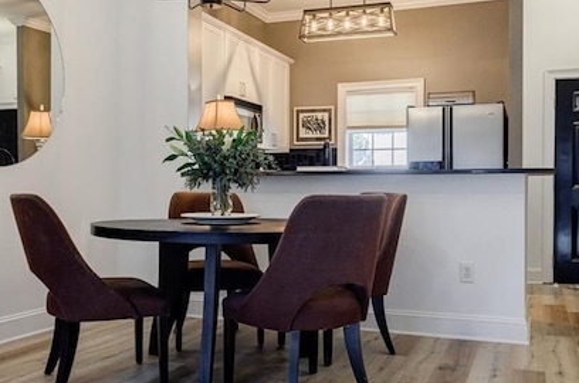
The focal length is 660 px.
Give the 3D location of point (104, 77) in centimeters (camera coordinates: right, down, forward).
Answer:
(-122, -75, 430)

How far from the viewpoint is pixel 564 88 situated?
20.0 feet

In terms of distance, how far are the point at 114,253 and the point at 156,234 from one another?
2.06 m

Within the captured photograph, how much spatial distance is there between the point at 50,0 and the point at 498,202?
2851 mm

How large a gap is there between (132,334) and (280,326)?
5.36ft

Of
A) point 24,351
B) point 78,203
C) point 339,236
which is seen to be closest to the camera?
point 339,236

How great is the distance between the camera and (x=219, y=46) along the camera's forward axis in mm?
5602

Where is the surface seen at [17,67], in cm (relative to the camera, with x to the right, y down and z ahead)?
(-152, -70, 364)

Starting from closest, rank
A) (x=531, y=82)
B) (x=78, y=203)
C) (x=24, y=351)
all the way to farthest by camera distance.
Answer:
(x=24, y=351) → (x=78, y=203) → (x=531, y=82)

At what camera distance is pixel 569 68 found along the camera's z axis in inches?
239

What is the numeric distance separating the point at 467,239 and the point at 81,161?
2399 mm

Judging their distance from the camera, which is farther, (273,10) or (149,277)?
(273,10)

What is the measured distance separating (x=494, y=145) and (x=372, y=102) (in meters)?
1.74

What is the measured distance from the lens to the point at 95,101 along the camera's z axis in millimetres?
4229

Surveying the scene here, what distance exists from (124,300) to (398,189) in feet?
6.30

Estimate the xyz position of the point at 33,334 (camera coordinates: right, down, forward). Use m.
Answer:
(-1.48, 0.82, 3.72)

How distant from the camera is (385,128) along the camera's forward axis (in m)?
6.97

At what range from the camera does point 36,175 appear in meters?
3.74

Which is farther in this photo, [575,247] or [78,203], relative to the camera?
[575,247]

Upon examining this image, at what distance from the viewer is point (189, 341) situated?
3.66 meters

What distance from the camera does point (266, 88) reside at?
6633 mm

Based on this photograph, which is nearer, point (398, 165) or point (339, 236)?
point (339, 236)

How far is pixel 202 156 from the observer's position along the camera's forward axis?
2888 millimetres
